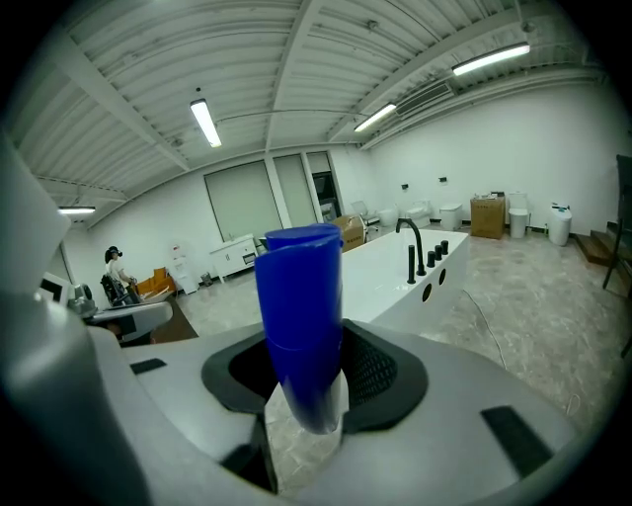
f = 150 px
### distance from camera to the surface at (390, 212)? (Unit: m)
About 3.99 metres.

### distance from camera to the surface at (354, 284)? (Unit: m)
About 1.30 metres.

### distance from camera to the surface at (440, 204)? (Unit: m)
About 2.95 metres.

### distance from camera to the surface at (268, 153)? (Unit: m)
About 3.41 metres.

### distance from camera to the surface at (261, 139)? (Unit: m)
About 2.92 metres.

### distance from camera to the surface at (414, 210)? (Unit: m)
About 3.16 metres.

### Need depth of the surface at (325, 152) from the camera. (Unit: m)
About 4.07 metres.

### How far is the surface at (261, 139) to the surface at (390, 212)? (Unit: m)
About 3.92 metres.

